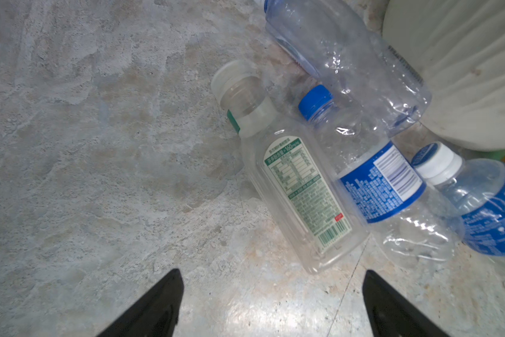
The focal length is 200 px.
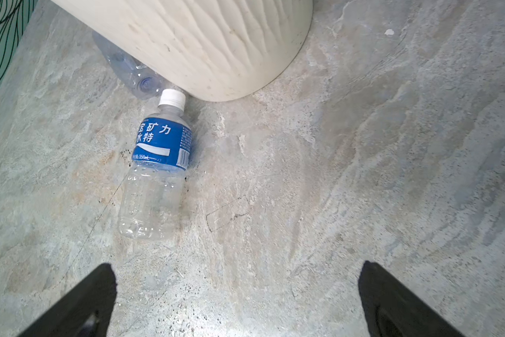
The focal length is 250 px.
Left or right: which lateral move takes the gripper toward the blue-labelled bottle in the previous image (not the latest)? right
